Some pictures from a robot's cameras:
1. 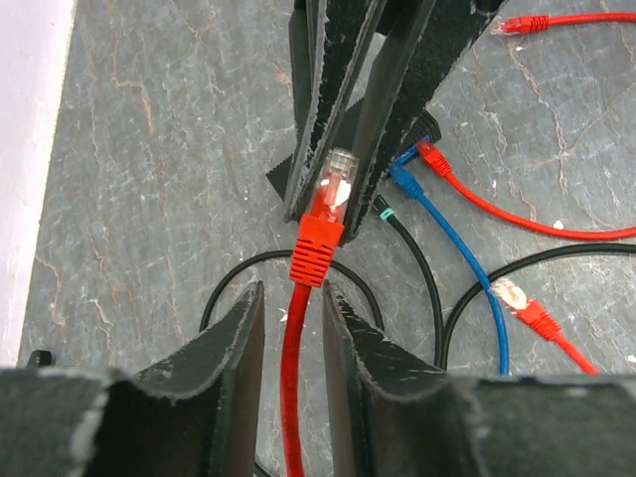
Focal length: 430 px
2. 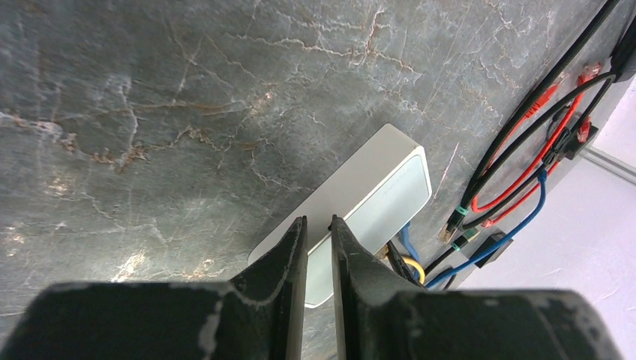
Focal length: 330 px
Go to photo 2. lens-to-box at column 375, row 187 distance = 0.148 m
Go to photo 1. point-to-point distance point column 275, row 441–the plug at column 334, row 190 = 0.286 m
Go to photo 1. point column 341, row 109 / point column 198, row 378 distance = 0.082 m
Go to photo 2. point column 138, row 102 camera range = 0.085 m
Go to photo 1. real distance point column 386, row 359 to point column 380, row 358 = 0.001 m
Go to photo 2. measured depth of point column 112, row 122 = 0.084 m
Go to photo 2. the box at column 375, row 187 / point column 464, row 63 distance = 0.089 m
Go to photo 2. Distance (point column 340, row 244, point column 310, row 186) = 0.058 m
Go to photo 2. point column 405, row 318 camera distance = 0.034 m
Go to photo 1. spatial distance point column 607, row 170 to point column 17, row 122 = 0.638 m
